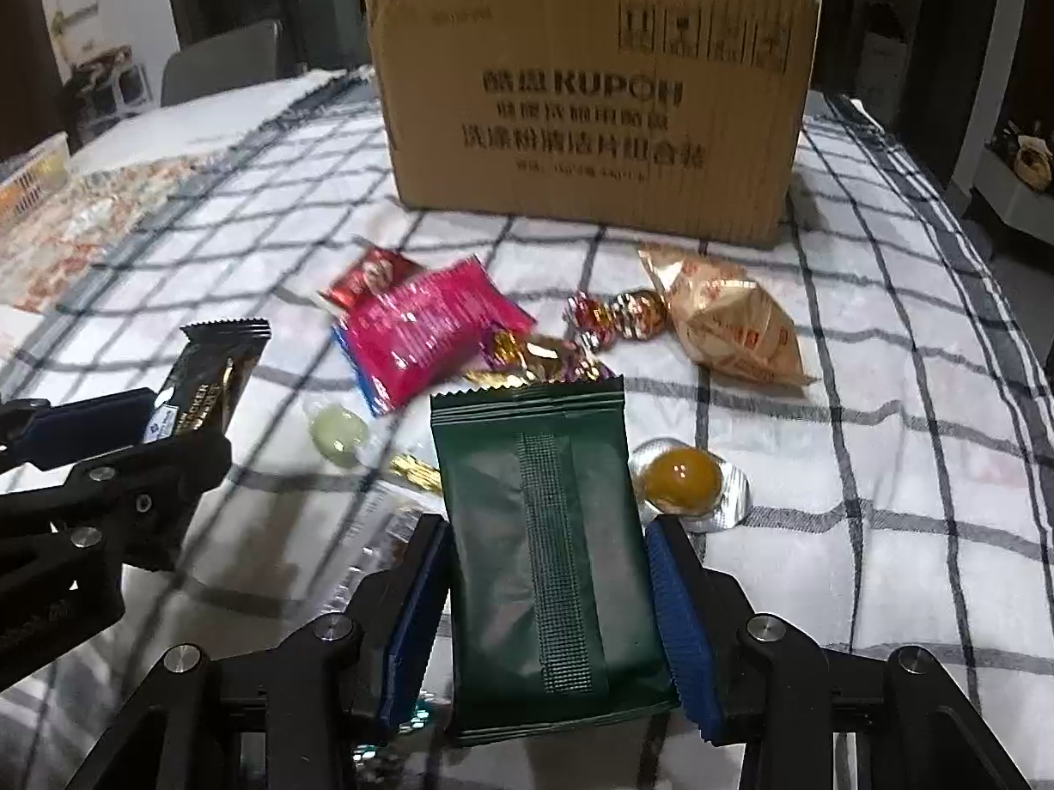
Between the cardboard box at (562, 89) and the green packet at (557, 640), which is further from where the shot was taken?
cardboard box

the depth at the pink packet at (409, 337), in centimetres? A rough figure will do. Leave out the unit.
21

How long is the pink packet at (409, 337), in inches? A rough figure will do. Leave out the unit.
3

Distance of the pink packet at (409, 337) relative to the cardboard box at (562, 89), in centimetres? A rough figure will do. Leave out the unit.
15

